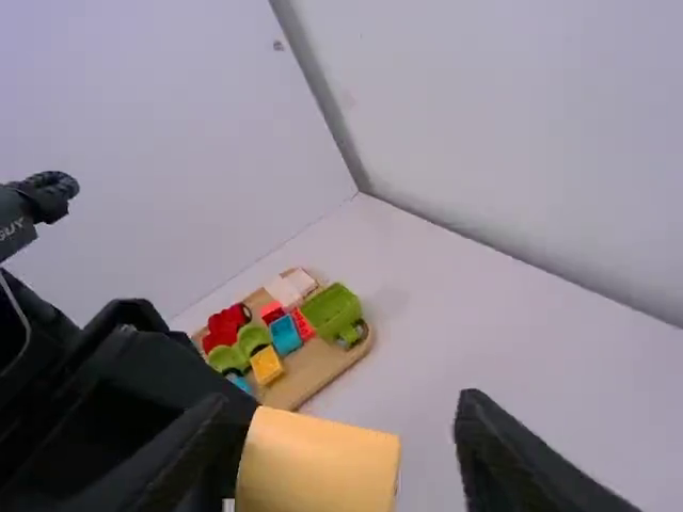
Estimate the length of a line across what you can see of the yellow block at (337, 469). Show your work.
Real size ≈ 3.2 cm
Edge pixels: (241, 458), (398, 477)
Apparent size = sqrt((398 - 241)^2 + (477 - 458)^2) = 158 px
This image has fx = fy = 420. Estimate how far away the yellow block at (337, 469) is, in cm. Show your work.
Distance from the camera = focal length * real size / apparent size = 420 * 3.2 / 158 = 8.5 cm
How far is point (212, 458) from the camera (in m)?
0.083
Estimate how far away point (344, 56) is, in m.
0.628
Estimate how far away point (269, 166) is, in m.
0.749
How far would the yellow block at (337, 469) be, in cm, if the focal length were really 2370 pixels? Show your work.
Distance from the camera = focal length * real size / apparent size = 2370 * 3.2 / 158 = 48.0 cm
